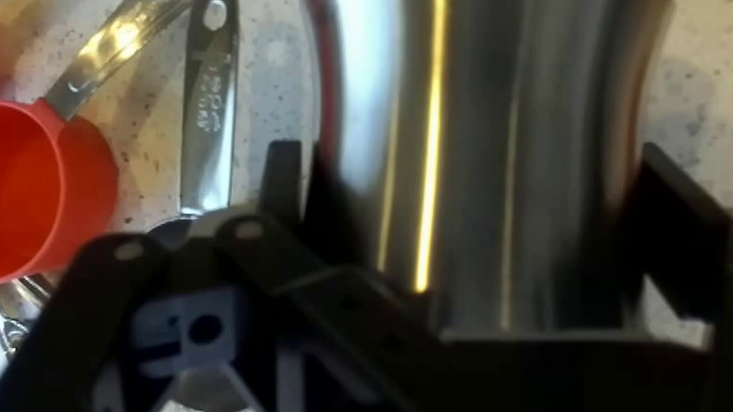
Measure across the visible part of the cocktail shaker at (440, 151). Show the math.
Physical span ≈ 6.0 cm
Edges: (317, 151), (636, 151)
Span in pixels = 636 - 317 = 319 px
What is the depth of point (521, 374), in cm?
8.9
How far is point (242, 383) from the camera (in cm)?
11.9
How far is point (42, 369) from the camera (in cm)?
8.8
